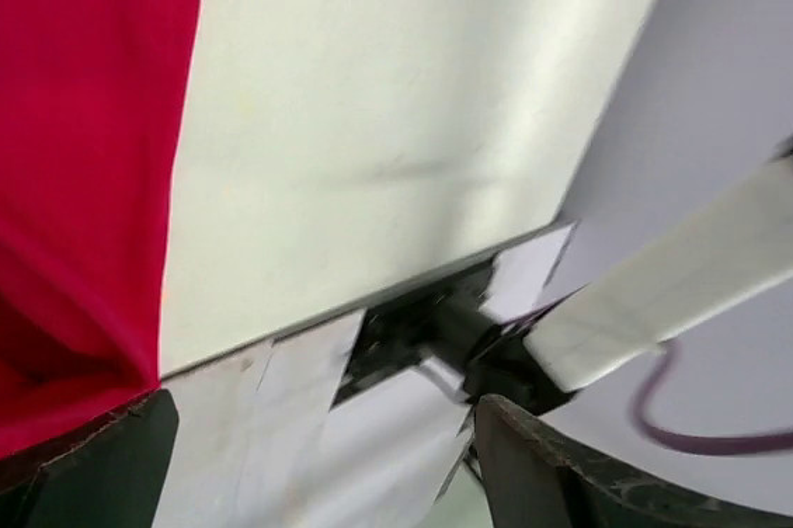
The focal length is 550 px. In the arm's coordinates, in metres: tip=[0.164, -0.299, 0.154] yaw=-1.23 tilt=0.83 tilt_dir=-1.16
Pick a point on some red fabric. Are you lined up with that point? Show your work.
Red fabric: at (41, 106)
Where the gripper would land, going straight down: (76, 213)
Offset right in the picture: about 0.004 m
Offset up in the picture: about 0.040 m
Picture right, in the arm's axes = (cos(yaw), sin(yaw)) = (cos(-1.23), sin(-1.23)) = (0.334, -0.942)
Picture up, in the arm's axes = (-sin(yaw), cos(yaw)) = (0.942, 0.334)
Move = offset right * picture right + offset up * picture up = 0.004 * (0.334, -0.942) + 0.040 * (0.942, 0.334) = (0.039, 0.010) m
Goal = tip + move = (0.164, -0.299) + (0.039, 0.010) = (0.203, -0.289) m
Distance to move = sqrt(0.039^2 + 0.010^2) = 0.040 m
Lined up (within 0.02 m)? 0.040 >= 0.02, so no
